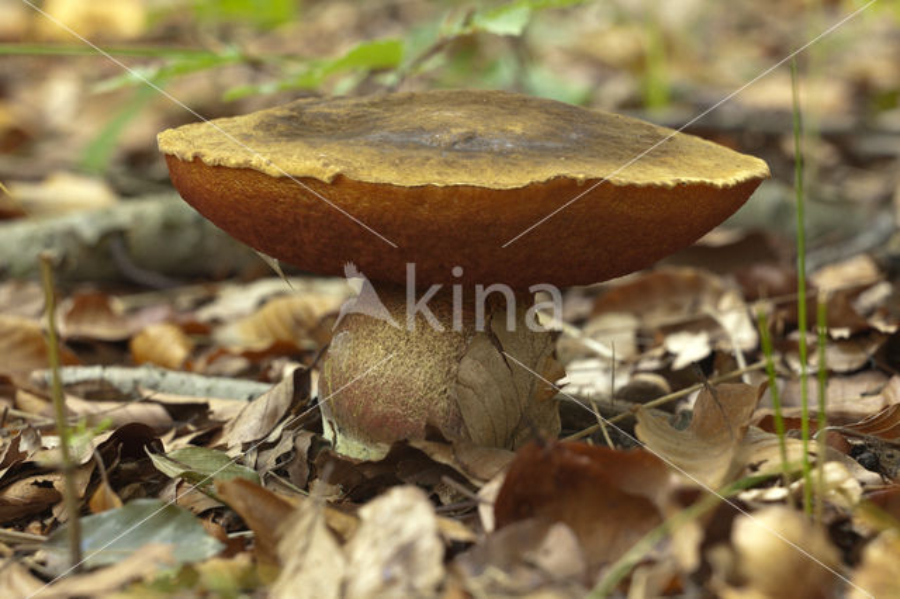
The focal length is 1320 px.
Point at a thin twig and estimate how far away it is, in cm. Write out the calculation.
Location: (61, 412)
Endpoints: (44, 252), (75, 570)
Apparent size = sqrt((75 - 44)^2 + (570 - 252)^2) = 320 px
Physical size ≈ 6.4 cm
Distance from the camera = focal length * physical size / apparent size = 1320 * 6.4 / 320 = 26.4 cm
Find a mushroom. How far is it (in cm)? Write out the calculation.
Location: (450, 238)
Endpoints: (201, 213), (746, 200)
Apparent size = sqrt((746 - 201)^2 + (213 - 200)^2) = 545 px
Physical size ≈ 12.9 cm
Distance from the camera = focal length * physical size / apparent size = 1320 * 12.9 / 545 = 31.2 cm
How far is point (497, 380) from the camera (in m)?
0.335
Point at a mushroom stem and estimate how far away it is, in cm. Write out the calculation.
Location: (438, 371)
Endpoints: (322, 374), (558, 366)
Apparent size = sqrt((558 - 322)^2 + (374 - 366)^2) = 236 px
Physical size ≈ 6.1 cm
Distance from the camera = focal length * physical size / apparent size = 1320 * 6.1 / 236 = 34.1 cm
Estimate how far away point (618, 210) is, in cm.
29.6
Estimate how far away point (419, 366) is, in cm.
33.9
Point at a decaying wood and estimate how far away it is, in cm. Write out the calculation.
Location: (158, 381)
Endpoints: (34, 373), (267, 390)
Apparent size = sqrt((267 - 34)^2 + (390 - 373)^2) = 234 px
Physical size ≈ 7.4 cm
Distance from the camera = focal length * physical size / apparent size = 1320 * 7.4 / 234 = 41.7 cm
